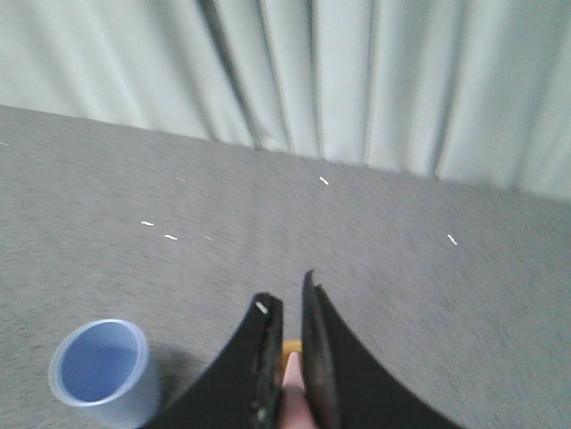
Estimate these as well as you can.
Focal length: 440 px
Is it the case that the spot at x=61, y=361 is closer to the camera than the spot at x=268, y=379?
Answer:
Nope
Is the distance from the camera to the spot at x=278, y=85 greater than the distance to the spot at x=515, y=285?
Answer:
Yep
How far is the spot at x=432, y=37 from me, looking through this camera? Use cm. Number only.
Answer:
52.1
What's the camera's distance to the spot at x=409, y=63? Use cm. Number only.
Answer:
55.3
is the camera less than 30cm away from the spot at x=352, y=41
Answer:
Nope
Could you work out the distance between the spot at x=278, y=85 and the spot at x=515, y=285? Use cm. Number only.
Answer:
40.6
